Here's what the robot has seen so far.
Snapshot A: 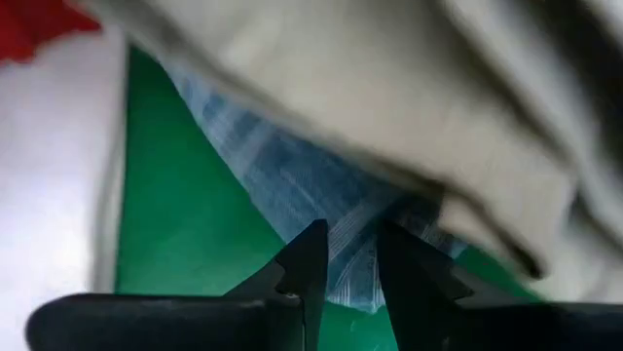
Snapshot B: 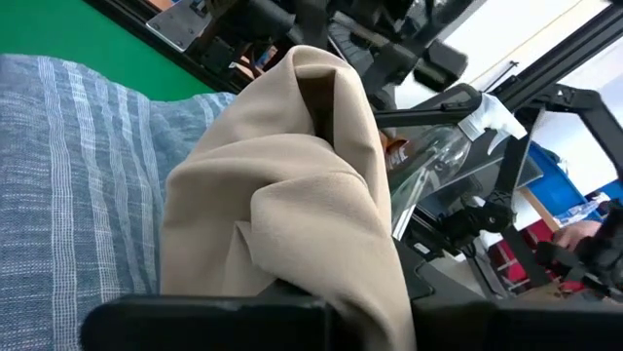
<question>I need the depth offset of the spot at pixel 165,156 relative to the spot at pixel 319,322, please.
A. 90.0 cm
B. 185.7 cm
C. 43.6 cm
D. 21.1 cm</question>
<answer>D</answer>
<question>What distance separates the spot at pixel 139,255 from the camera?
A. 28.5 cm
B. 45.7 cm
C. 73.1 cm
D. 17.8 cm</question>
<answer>D</answer>
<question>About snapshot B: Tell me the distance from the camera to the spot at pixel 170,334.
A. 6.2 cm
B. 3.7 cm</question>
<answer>B</answer>
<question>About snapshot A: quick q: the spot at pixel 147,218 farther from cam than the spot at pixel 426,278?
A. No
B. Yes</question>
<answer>B</answer>
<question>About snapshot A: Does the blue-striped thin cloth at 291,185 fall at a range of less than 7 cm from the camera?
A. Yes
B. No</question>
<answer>B</answer>
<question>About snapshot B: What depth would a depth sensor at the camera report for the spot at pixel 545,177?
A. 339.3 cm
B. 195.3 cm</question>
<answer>B</answer>
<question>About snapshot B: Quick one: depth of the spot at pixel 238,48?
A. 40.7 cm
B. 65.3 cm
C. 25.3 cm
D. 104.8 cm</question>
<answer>A</answer>
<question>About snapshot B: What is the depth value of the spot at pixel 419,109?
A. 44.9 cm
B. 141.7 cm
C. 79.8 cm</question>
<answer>A</answer>
